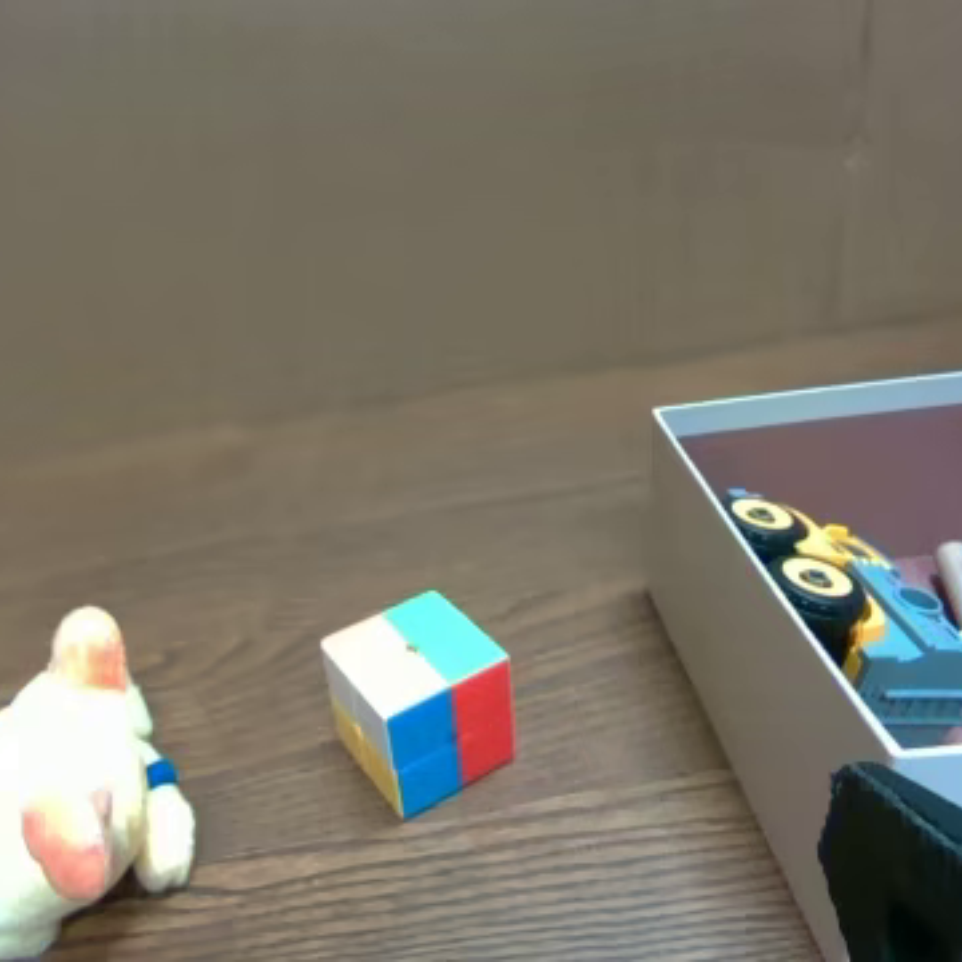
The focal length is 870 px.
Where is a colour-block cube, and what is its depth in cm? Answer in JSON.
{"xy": [418, 669], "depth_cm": 29.1}
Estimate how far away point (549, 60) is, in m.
0.53
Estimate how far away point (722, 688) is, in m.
0.30
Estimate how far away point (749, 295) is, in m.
0.62
